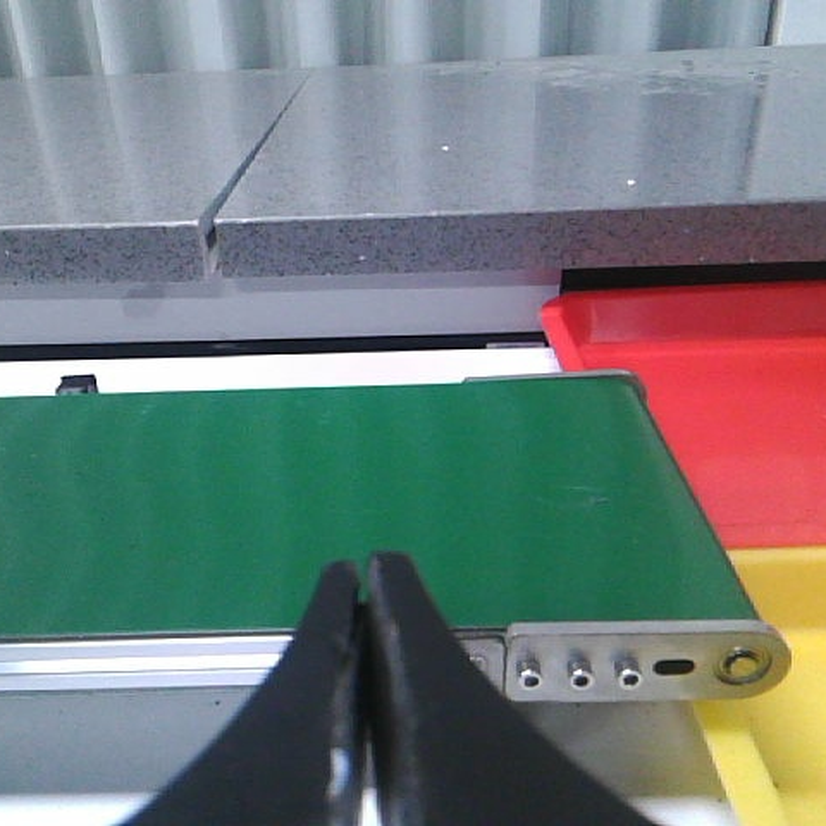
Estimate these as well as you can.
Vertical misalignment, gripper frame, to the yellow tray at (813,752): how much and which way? down by 142mm
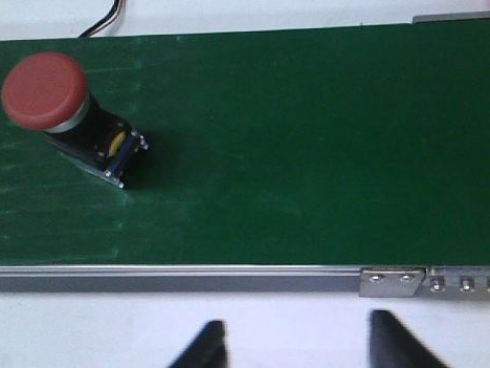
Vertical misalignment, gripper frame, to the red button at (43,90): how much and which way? up by 43mm
